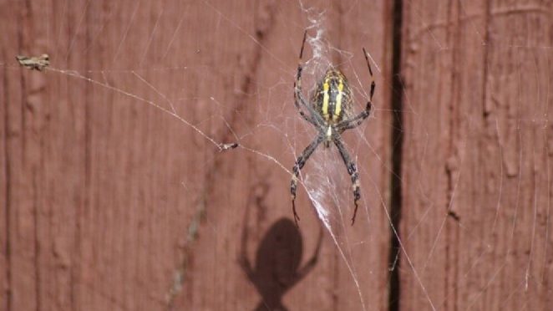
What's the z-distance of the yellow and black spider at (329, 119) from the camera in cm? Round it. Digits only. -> 24
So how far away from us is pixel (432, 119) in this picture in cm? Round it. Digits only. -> 19
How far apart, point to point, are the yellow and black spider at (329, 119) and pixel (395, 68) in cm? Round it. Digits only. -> 5
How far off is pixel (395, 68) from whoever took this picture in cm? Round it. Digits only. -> 19
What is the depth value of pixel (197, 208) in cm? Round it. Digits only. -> 19
